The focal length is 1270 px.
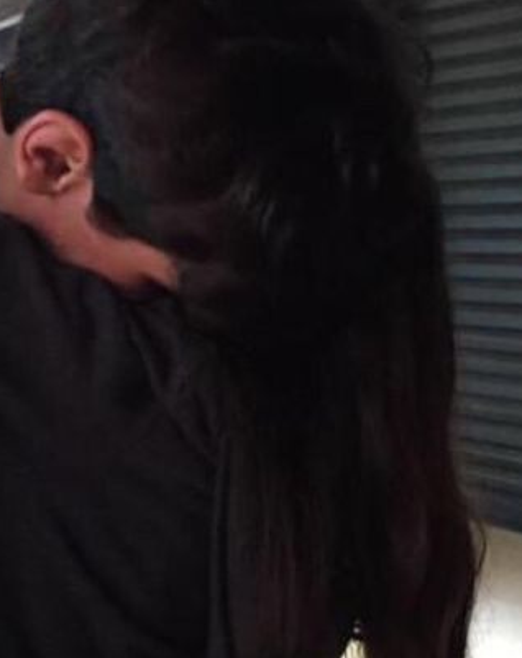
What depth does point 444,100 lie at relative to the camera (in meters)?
4.90

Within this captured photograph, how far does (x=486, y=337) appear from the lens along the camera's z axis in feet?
16.0

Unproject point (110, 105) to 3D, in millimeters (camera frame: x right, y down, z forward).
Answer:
(-79, -116, 672)

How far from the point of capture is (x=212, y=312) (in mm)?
698

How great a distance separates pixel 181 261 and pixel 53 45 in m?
0.14

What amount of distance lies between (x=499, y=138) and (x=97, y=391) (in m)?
4.23

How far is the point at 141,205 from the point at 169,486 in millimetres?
152

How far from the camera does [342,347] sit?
2.50ft

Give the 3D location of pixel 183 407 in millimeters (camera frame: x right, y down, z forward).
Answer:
(-42, 42, 684)

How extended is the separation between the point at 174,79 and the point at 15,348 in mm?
159

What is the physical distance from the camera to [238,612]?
0.70 metres

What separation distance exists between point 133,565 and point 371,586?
179 millimetres

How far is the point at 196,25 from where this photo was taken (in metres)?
0.66

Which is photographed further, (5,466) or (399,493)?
(399,493)

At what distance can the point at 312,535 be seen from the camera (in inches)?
28.5

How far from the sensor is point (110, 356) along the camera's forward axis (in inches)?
26.3

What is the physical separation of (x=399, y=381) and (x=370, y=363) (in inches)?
0.9

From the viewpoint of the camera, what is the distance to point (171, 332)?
0.69m

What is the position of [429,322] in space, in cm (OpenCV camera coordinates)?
(10, 0, 79)
